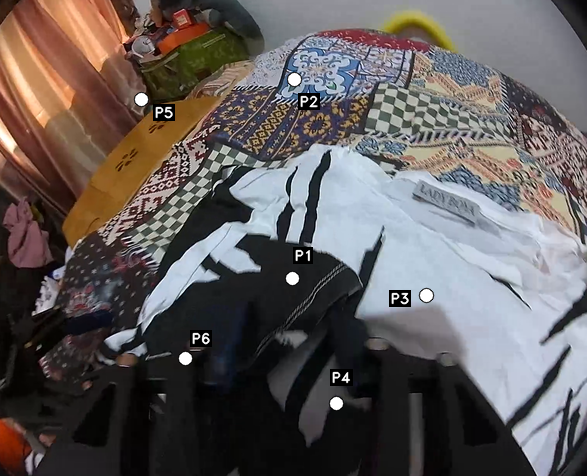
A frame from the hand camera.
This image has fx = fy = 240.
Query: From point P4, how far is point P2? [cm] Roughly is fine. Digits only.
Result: 42
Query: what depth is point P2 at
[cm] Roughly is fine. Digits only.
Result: 34
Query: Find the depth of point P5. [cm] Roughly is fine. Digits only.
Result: 114
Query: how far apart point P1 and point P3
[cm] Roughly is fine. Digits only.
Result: 7
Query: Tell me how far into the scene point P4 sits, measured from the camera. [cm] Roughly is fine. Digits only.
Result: 8
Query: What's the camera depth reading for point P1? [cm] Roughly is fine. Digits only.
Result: 12
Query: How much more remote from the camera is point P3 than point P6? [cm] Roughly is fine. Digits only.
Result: 3
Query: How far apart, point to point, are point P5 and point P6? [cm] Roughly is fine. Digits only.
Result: 173
